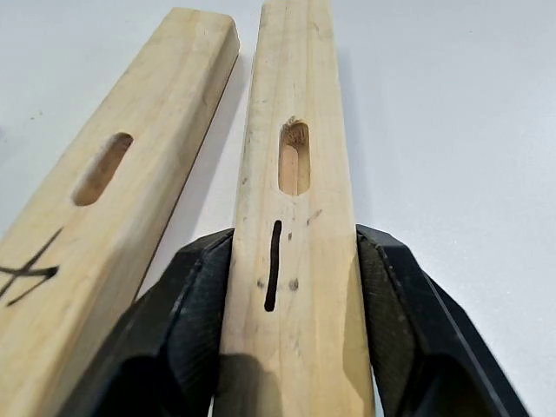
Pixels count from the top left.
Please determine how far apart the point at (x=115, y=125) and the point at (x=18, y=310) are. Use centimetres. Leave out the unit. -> 7.2
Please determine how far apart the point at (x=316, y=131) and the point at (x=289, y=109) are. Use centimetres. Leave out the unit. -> 1.7
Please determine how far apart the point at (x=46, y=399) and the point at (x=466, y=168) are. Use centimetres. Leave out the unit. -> 16.4
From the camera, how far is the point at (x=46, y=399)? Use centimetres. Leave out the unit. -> 6.2
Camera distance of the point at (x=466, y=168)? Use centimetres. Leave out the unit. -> 12.0
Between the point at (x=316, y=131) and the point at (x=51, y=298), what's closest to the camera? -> point at (x=51, y=298)
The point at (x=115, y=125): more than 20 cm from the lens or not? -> no
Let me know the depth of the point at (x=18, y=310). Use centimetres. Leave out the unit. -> 6.9
